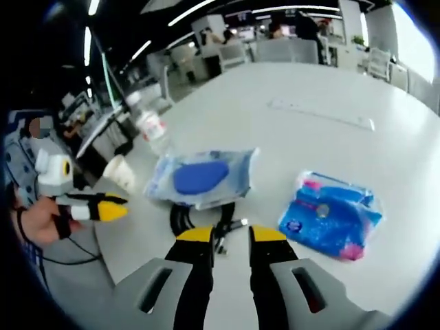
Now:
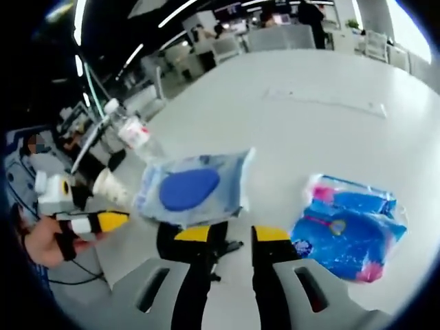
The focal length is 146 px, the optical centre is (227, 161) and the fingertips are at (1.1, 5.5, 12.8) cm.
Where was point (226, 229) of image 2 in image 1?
[233, 209]
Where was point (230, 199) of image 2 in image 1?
[239, 185]
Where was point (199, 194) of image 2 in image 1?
[210, 181]
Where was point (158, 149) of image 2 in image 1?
[171, 142]
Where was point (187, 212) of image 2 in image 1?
[200, 194]
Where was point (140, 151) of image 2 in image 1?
[154, 143]
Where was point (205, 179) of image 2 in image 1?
[216, 170]
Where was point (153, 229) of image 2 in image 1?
[165, 212]
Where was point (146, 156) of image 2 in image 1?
[159, 148]
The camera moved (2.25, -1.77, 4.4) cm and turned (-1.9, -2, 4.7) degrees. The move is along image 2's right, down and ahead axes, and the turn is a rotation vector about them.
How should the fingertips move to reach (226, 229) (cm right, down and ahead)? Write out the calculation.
Same point in image 1: (233, 209)
Lens distortion: too large to triangulate
Estimated depth ≈ 15.0 cm
Right of the camera ≈ -0.1 cm
Down from the camera ≈ 7.7 cm
From the fingertips = (right, down, depth) − fingertips = (-0.1, 7.7, 15.0) − (1.1, 5.5, 12.8) = (-1.2, 2.2, 2.2) cm
Between the fingers? no
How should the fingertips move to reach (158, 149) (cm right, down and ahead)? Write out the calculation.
Same point in image 1: (171, 142)
Lens distortion: too large to triangulate
Estimated depth ≈ 29.8 cm
Right of the camera ≈ -15.3 cm
Down from the camera ≈ -2.6 cm
From the fingertips = (right, down, depth) − fingertips = (-15.3, -2.6, 29.8) − (1.1, 5.5, 12.8) = (-16.4, -8.1, 17.0) cm
Between the fingers? no
